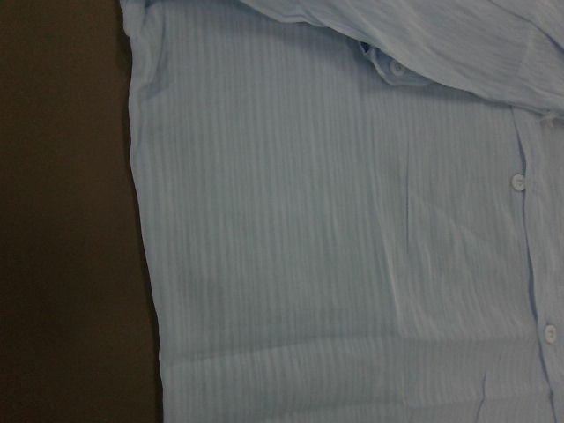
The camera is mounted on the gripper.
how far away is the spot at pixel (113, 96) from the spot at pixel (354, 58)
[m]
Somewhere around 0.153 m.
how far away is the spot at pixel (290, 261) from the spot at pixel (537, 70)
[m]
Somewhere around 0.242 m.
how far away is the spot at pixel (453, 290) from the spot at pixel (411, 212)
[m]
Somewhere around 0.059 m.
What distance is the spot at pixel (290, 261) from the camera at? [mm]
Approximately 247 mm.
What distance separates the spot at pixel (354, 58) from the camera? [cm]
Estimated at 27.1 cm.
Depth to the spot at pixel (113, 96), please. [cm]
I'd estimate 23.1 cm.
